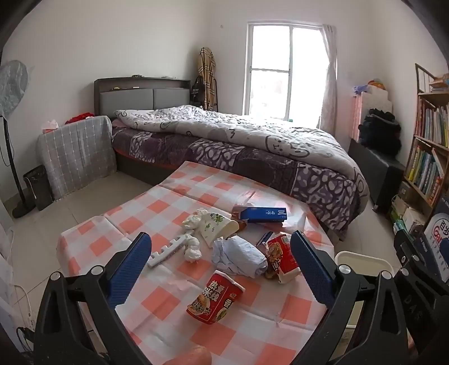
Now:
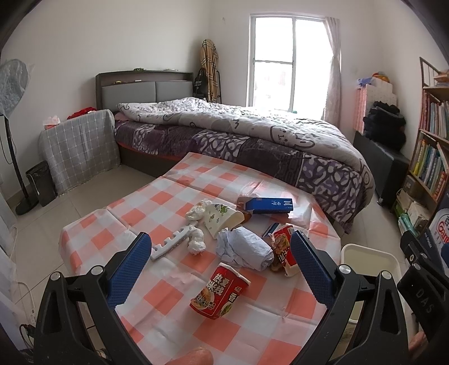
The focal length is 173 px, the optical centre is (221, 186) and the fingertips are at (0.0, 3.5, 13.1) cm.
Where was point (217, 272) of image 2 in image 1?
[213, 279]
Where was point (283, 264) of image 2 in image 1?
[277, 272]
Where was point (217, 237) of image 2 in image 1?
[213, 245]
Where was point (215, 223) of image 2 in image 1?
[210, 231]
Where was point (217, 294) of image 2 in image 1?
[213, 300]
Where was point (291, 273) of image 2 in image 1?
[284, 280]
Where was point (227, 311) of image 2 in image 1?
[223, 317]
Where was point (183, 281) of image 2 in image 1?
[180, 287]
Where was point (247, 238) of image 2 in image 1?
[241, 247]
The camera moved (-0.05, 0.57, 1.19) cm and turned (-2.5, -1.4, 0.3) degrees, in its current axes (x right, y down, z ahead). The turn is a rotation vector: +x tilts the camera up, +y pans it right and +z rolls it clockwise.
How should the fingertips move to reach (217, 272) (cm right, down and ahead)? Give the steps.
Same point in image 1: (213, 279)
Lens distortion: too large to triangulate
Estimated depth ≈ 24.3 cm
Right of the camera ≈ -0.5 cm
Down from the camera ≈ 13.3 cm
Offset = (right, down, depth) − fingertips = (-0.5, 13.3, 24.3) − (0.0, 3.5, 13.1) = (-0.5, 9.8, 11.2) cm
Between the fingers? no
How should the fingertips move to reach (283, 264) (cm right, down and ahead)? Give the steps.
Same point in image 1: (277, 272)
Lens distortion: too large to triangulate
Estimated depth ≈ 28.8 cm
Right of the camera ≈ 11.8 cm
Down from the camera ≈ 14.9 cm
Offset = (right, down, depth) − fingertips = (11.8, 14.9, 28.8) − (0.0, 3.5, 13.1) = (11.8, 11.4, 15.7) cm
Between the fingers? no
